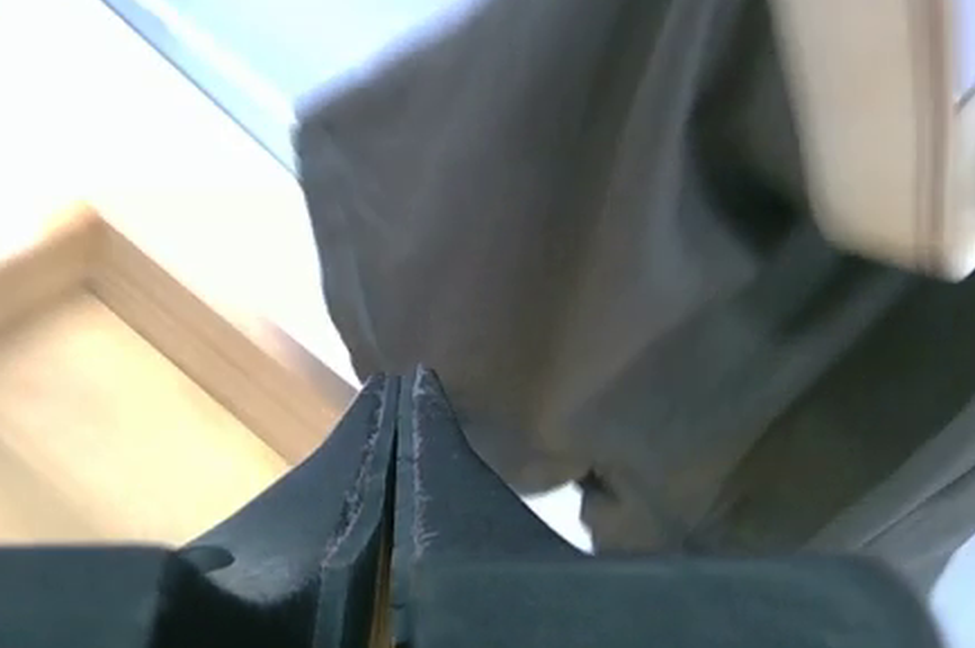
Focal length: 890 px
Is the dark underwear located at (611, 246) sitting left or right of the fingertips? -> right
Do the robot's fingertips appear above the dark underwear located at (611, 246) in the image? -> no
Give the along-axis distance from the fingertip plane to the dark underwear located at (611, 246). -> 83 millimeters
